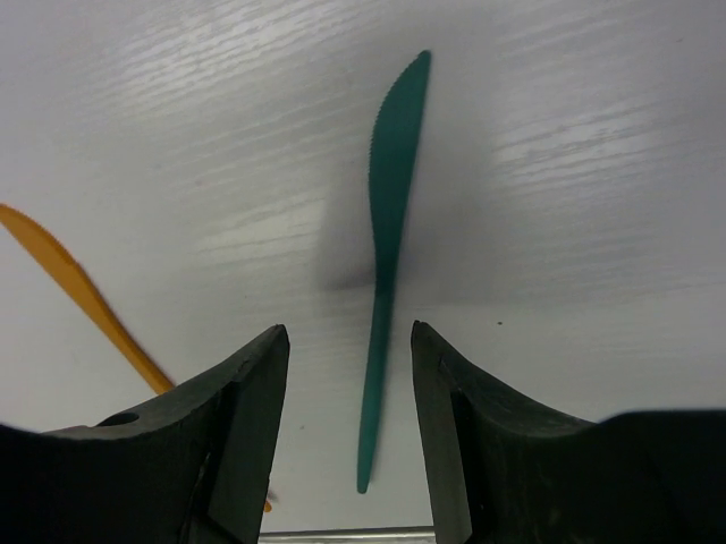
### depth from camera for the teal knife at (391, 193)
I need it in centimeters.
14.6 cm, roughly.

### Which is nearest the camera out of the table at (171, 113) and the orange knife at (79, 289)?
The table is closer to the camera.

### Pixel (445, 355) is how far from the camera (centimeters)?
It's 10.9 cm away.

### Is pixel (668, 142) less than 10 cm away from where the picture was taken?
No

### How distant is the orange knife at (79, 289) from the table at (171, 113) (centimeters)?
9.0 cm or so.

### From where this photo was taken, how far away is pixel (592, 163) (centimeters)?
13.4 cm.

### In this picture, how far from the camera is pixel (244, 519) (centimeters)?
9.4 cm, roughly.

